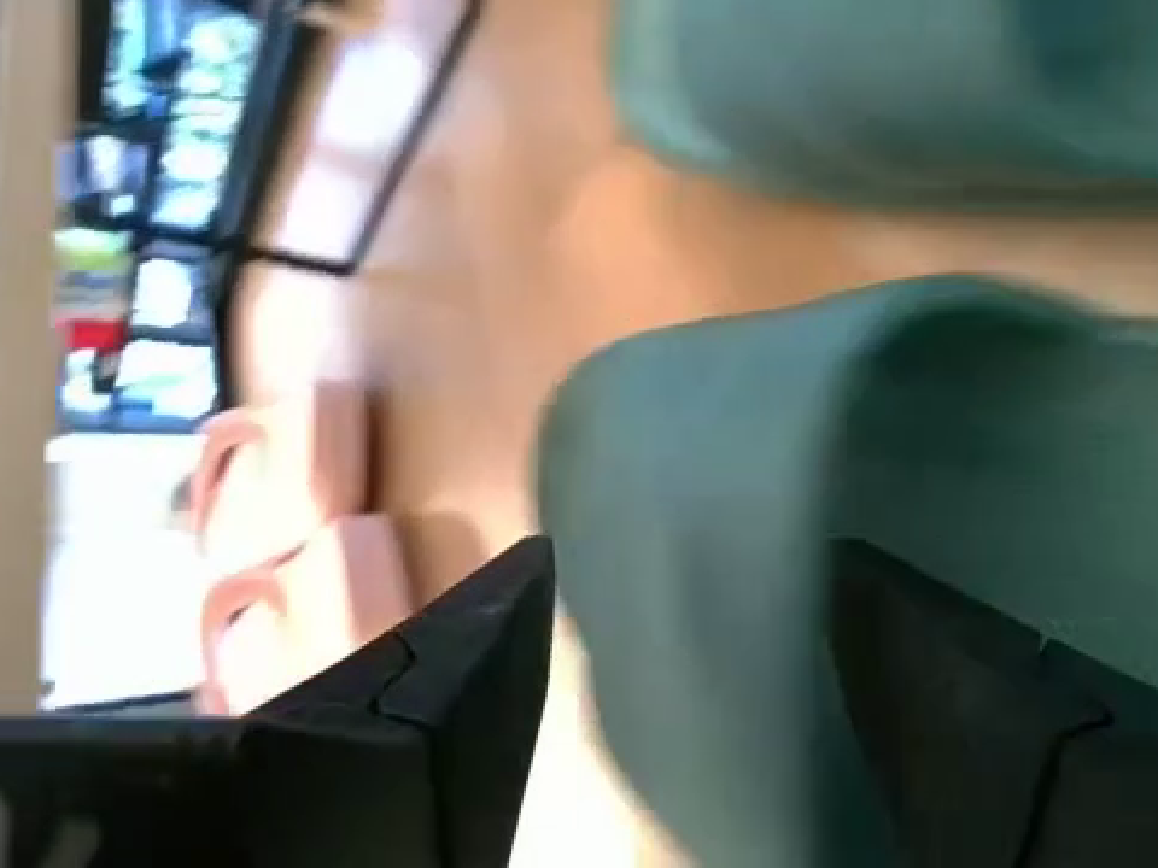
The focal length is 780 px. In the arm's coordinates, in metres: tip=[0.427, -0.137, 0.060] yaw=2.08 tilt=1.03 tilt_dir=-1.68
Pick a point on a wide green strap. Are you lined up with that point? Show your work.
Wide green strap: at (1115, 468)
Spot straight below the gripper: (957, 576)
Offset right in the picture ~ 0.033 m
Offset up in the picture ~ 0.016 m
Picture right, in the arm's axes = (cos(yaw), sin(yaw)) = (cos(2.08), sin(2.08)) = (-0.487, 0.873)
Picture up, in the arm's axes = (-sin(yaw), cos(yaw)) = (-0.873, -0.487)
Move = offset right * picture right + offset up * picture up = 0.033 * (-0.487, 0.873) + 0.016 * (-0.873, -0.487) = (-0.030, 0.021) m
Goal = tip + move = (0.427, -0.137) + (-0.030, 0.021) = (0.397, -0.116) m
Distance to move = sqrt((-0.030)**2 + 0.021**2) = 0.037 m
Lined up (within 0.02 m)? 0.037 >= 0.02, so no
